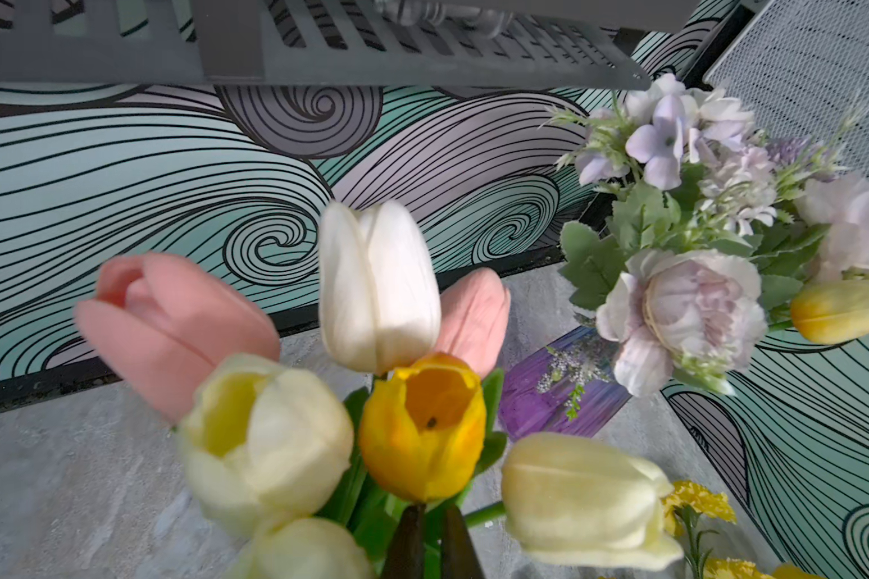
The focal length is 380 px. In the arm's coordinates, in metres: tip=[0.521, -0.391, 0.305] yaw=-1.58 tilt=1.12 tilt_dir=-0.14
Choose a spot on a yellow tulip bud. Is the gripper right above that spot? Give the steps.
Yellow tulip bud: pixel (839, 310)
Where the gripper would land: (430, 518)
Error right in the image: about 0.240 m
Error up in the image: about 0.107 m
Image right, in the arm's axes = (cos(yaw), sin(yaw)) = (cos(-1.58), sin(-1.58)) = (-0.009, -1.000)
Image up, in the arm's axes = (-sin(yaw), cos(yaw)) = (1.000, -0.009)
Move = error right * image right + error up * image up = 0.240 * (-0.009, -1.000) + 0.107 * (1.000, -0.009) = (0.105, -0.241) m
Target = tip + move = (0.521, -0.391) + (0.105, -0.241) = (0.626, -0.632) m
Distance to move = sqrt(0.105^2 + (-0.241)^2) = 0.263 m
Lined up (within 0.02 m)? 0.263 >= 0.02, so no
